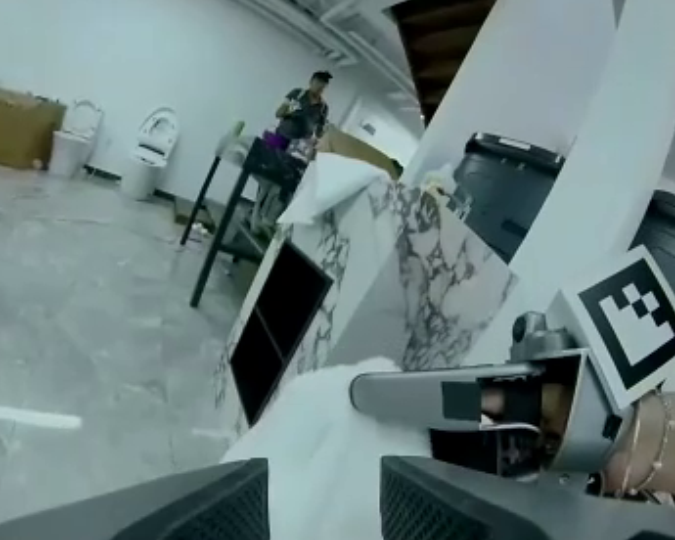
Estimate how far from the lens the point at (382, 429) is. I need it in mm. ~164 mm.
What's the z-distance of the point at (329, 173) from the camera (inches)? ~23.2 in.
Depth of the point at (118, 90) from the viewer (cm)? ~249.9 cm.
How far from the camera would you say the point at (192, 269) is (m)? ~1.779 m.
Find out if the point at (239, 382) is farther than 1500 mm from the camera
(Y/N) N.
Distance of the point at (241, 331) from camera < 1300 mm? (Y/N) Y.
